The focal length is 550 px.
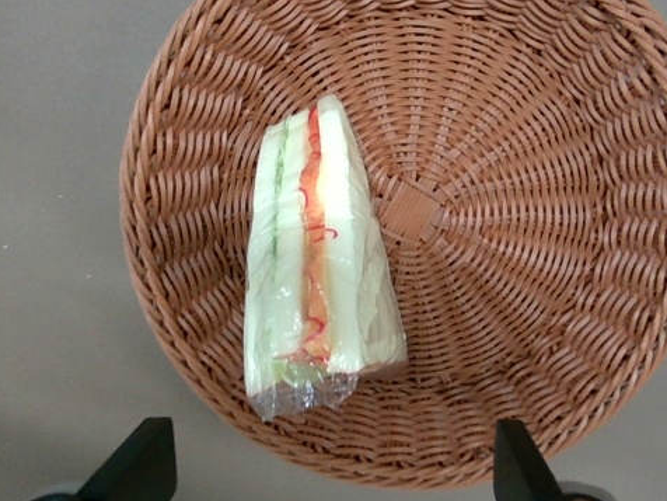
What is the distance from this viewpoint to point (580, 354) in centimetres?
28.9

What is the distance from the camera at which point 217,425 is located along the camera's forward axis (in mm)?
357

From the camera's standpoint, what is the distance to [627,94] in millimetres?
259

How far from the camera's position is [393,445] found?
30.5 cm

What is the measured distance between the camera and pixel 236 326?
12.61 inches

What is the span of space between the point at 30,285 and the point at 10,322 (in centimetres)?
2.8

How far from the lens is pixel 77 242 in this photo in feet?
1.131

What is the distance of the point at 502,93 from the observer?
0.285 meters

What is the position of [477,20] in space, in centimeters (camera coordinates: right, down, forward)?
(7.7, -12.3, 28.6)

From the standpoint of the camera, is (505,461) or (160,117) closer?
(505,461)

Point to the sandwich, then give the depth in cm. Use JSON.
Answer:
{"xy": [313, 267], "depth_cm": 22.6}

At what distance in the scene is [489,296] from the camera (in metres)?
0.307

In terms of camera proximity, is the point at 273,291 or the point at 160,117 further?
the point at 160,117

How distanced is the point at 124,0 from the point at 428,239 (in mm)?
219

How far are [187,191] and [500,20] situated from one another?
0.191 metres

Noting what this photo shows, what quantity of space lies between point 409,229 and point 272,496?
20.1cm

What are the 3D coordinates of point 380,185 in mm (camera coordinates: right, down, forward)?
(26, -36, 301)

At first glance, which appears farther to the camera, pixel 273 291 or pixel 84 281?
pixel 84 281
